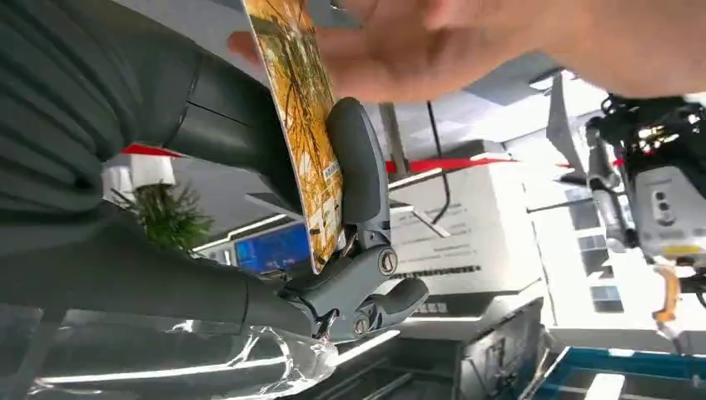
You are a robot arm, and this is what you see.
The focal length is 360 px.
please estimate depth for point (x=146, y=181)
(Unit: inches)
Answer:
105.4 in
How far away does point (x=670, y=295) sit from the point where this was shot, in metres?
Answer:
1.352 m
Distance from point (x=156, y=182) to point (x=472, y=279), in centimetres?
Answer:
401.2 cm
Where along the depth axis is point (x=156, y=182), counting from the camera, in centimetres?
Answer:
271.2 cm
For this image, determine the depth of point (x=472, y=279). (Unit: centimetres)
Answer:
493.0 cm
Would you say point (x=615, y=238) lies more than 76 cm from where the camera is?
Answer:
yes
